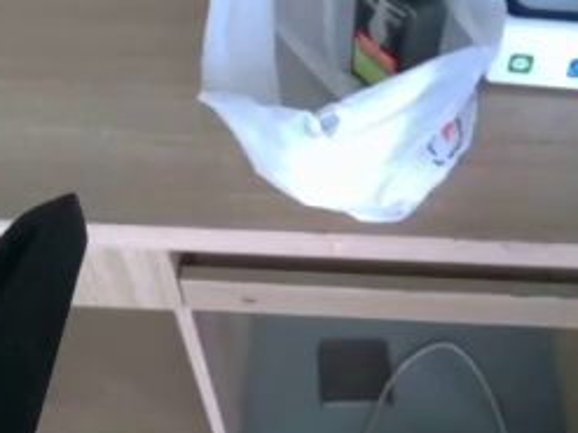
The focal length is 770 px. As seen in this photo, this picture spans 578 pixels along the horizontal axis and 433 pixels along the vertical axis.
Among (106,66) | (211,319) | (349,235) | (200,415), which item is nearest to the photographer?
(349,235)

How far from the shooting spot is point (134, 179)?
0.547m

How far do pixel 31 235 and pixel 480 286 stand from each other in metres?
0.520

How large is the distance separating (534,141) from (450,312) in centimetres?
15.3

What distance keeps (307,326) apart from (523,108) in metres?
0.729

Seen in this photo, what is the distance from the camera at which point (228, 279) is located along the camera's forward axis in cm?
60.5

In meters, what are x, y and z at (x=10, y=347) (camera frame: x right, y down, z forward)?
(-0.038, 0.018, 0.105)

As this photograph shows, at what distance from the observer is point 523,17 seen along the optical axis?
56.3 cm

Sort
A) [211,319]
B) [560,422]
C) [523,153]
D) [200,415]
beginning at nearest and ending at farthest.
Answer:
1. [523,153]
2. [211,319]
3. [200,415]
4. [560,422]

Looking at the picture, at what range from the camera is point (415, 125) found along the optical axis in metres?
0.464

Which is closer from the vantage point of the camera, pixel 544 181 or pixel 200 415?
pixel 544 181

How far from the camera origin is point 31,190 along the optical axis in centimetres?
54.3

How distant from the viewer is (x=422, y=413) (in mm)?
1164

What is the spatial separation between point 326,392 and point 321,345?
8.1 centimetres

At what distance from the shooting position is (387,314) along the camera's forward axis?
2.067 feet

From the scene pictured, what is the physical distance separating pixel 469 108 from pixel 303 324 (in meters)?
0.795

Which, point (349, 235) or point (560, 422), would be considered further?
point (560, 422)

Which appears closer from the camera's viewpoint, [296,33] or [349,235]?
[349,235]

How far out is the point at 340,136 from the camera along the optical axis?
1.438ft

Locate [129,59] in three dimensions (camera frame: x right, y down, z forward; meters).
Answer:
(-0.125, -0.122, 0.620)

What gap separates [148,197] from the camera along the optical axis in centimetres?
53.7

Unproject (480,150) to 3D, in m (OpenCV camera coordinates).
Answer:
(0.139, -0.046, 0.564)

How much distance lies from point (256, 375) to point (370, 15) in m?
0.776
